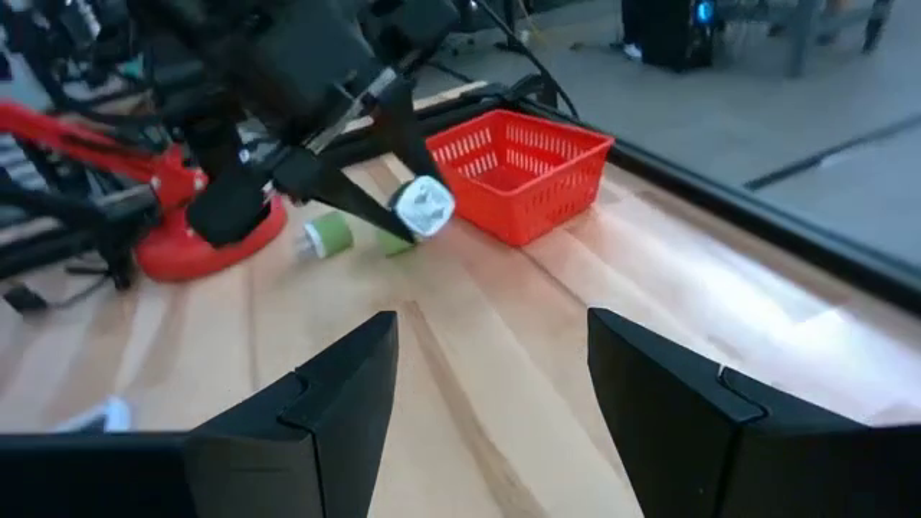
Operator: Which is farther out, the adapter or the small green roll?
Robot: the small green roll
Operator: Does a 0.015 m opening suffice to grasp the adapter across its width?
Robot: nope
